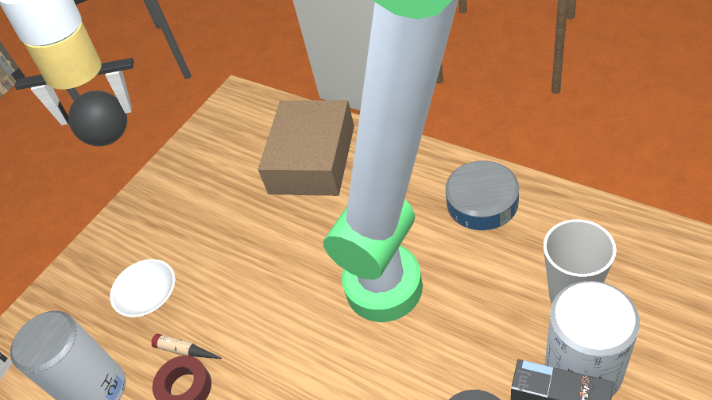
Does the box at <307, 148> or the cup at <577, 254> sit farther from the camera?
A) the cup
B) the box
B) the box
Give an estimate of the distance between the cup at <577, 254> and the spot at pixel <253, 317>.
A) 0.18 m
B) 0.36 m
B) 0.36 m
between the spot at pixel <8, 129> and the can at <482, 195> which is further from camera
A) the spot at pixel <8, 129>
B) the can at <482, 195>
A) the spot at pixel <8, 129>
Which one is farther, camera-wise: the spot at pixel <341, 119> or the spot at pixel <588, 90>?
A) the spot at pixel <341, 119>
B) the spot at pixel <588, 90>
B) the spot at pixel <588, 90>
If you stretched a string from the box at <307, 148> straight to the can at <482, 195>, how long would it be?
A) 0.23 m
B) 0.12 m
A) 0.23 m
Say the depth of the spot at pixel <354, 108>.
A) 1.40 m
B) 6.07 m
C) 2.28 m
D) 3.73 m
C) 2.28 m
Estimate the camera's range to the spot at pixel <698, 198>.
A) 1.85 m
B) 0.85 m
A) 1.85 m
